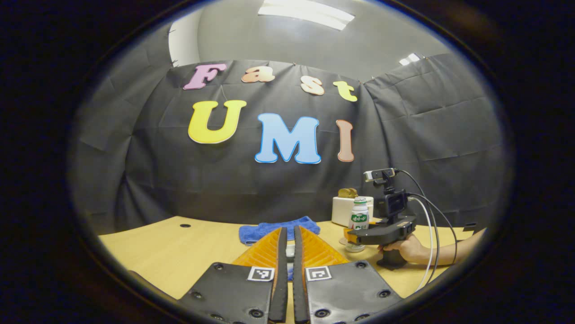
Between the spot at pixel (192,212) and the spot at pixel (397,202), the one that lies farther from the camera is the spot at pixel (192,212).
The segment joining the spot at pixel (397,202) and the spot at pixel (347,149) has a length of 69.0 cm.
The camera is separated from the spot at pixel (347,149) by 90.7 cm.
